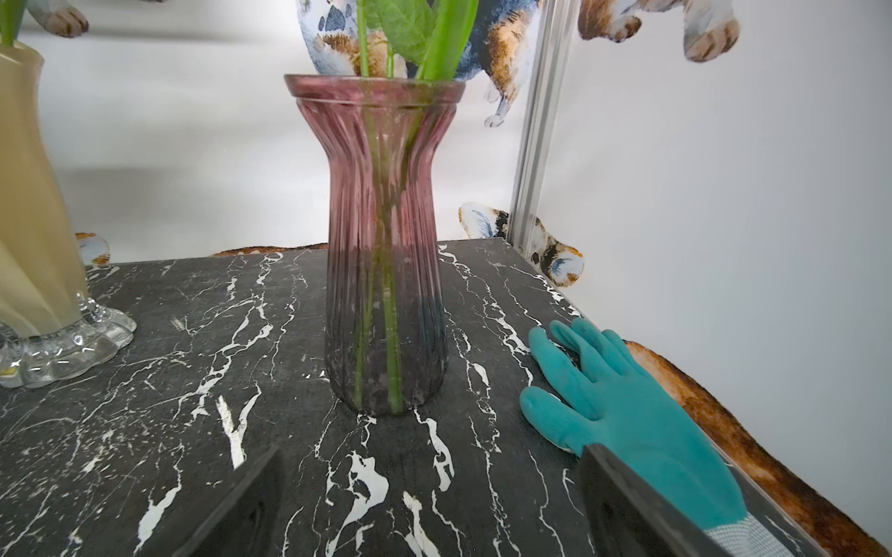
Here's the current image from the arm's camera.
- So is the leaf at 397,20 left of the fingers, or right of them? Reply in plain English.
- With the gripper as reference, the leaf at 397,20 sits to the left.
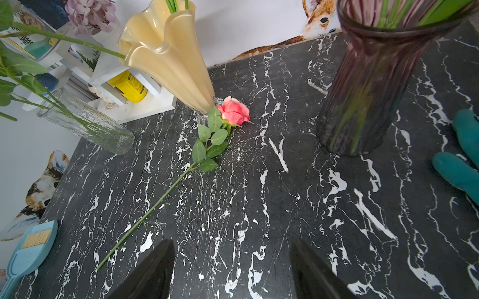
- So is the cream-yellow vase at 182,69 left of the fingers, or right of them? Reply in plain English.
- With the gripper as reference, the cream-yellow vase at 182,69 sits to the left.
